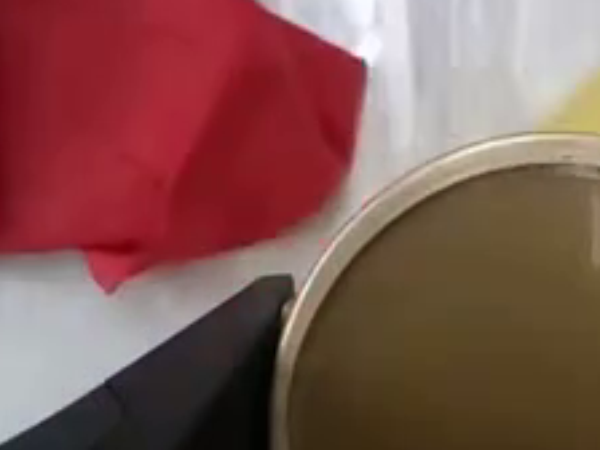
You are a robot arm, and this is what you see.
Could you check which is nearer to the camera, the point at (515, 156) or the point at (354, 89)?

Going with the point at (515, 156).

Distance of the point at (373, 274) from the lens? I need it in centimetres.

Approximately 8.6 cm.

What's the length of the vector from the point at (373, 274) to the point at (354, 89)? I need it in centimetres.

Straight line: 22.5 cm.

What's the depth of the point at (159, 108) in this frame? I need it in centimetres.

Roughly 27.9 cm from the viewpoint.

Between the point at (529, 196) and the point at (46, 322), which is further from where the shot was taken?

The point at (46, 322) is further away.

